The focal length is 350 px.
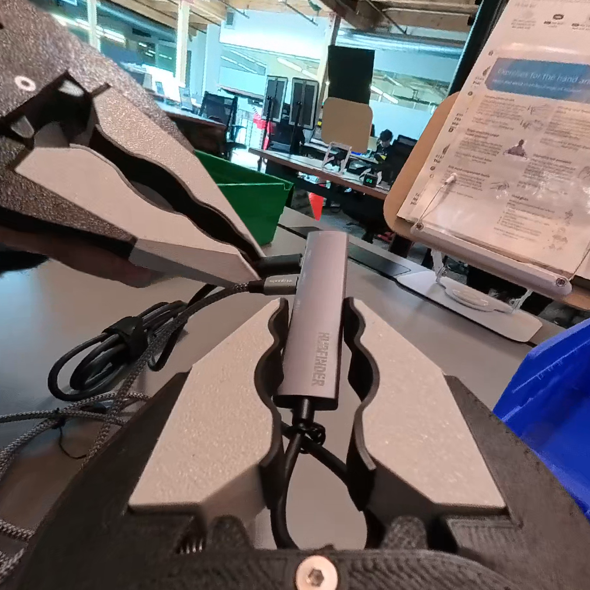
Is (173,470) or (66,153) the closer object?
(173,470)

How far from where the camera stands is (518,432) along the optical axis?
270 millimetres

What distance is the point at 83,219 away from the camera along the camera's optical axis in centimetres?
13.3

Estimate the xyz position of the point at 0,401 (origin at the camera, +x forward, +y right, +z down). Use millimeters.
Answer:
(212, -173, 65)

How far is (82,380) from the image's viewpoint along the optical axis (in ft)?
0.74

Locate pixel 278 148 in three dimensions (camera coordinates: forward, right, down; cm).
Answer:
(441.9, -17.8, -167.8)

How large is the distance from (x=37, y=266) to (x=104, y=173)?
29.1 centimetres

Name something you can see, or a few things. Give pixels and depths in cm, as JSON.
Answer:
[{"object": "hub", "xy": [321, 277], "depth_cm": 15.7}, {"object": "document stand", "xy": [500, 261], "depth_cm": 44.1}, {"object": "silver plug", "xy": [276, 282], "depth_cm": 16.5}, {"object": "green bin", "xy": [246, 196], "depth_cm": 49.4}]

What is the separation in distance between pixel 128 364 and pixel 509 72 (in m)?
0.62

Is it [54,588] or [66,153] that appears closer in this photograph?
[54,588]

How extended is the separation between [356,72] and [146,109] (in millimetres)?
2089

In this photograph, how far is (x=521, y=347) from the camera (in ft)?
1.53

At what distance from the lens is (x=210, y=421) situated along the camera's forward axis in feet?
0.25

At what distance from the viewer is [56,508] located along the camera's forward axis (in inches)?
2.41

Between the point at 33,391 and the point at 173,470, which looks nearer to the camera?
the point at 173,470

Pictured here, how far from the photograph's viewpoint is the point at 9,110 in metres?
0.13

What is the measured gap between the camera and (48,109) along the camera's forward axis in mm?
152

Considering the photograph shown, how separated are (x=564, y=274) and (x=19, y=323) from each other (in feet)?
1.84
